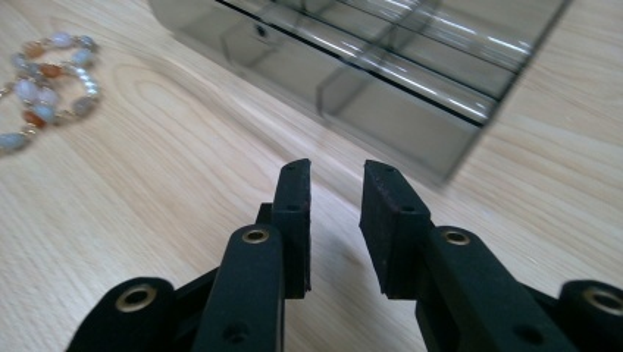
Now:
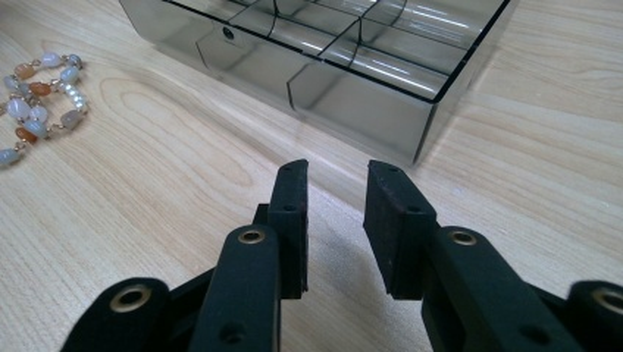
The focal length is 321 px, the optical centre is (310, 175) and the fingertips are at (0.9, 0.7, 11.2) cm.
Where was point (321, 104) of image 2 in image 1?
[347, 111]
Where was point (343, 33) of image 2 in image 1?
[377, 39]
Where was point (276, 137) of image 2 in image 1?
[299, 141]
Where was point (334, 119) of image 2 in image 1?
[361, 128]
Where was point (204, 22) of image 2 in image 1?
[229, 14]
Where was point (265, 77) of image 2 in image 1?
[289, 76]
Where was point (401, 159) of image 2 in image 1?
[428, 175]
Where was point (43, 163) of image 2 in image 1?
[51, 151]
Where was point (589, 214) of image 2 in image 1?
[618, 248]
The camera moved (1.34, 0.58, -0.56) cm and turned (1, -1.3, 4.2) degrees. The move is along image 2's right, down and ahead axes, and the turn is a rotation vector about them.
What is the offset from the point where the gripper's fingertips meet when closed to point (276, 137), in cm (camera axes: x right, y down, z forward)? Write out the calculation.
In image 1: (299, 141)
Lens distortion: small
Corrected for the turn = (299, 141) rotated by (-1, 1.3, -4.2) degrees = (304, 147)
Parallax in x = 304 - 276 = 28 px
Pixels from centre = 304 - 310 = -6 px
Depth = (focal length * move right - pixels from centre * move ahead) / parallax = (321 * 1.34 - (-6) * (-0.56)) / 28 = (430.14 - 3.36) / 28 = 426.78 / 28 = 15.2 cm
Right of the camera = (x - centre x) * depth / focal length = (276 - 310) * 15.2 / 321 = -1.6 cm
Down from the camera = (y - centre y) * depth / focal length = (137 - 175) * 15.2 / 321 = -1.8 cm
Offset = (right, down, depth) - fingertips = (-1.6, -1.8, 15.2) - (0.9, 0.7, 11.2) = (-2.5, -2.5, 4.0) cm
Between the fingers? no
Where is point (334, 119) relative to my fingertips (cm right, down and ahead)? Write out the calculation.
In image 1: (361, 128)
Lens distortion: small
Corrected for the turn = (361, 128) rotated by (-1, 1.3, -4.2) degrees = (365, 130)
Parallax in x = 365 - 334 = 31 px
Pixels from centre = 365 - 310 = 55 px
Depth = (focal length * move right - pixels from centre * move ahead) / parallax = (321 * 1.34 - 55 * (-0.56)) / 31 = (430.14 - (-30.8)) / 31 = 460.94 / 31 = 14.9 cm
Right of the camera = (x - centre x) * depth / focal length = (334 - 310) * 14.9 / 321 = 1.1 cm
Down from the camera = (y - centre y) * depth / focal length = (119 - 175) * 14.9 / 321 = -2.6 cm
Offset = (right, down, depth) - fingertips = (1.1, -2.6, 14.9) - (0.9, 0.7, 11.2) = (0.2, -3.3, 3.7) cm
Between the fingers? no
